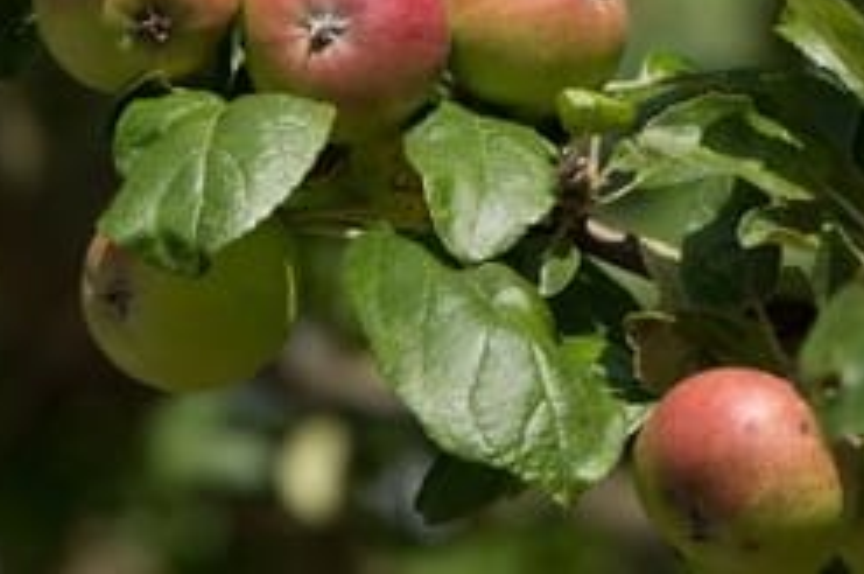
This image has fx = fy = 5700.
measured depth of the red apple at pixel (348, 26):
4.3 ft
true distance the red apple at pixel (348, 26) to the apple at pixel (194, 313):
0.3 ft
